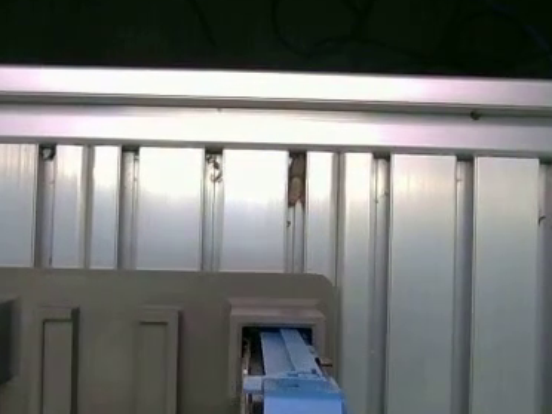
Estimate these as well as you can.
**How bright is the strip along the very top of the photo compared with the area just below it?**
The top strip is very dark, while the area just below it is bright.

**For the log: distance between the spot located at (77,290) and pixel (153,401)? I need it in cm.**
6.1 centimetres.

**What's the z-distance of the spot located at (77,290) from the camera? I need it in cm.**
26.5 centimetres.

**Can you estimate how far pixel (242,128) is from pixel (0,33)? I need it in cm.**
102.9 centimetres.

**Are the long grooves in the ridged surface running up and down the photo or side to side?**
Up and down

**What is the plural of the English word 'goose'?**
Geese

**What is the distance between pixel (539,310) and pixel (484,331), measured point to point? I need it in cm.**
2.8 centimetres.

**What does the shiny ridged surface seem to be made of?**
Metal, perhaps aluminium

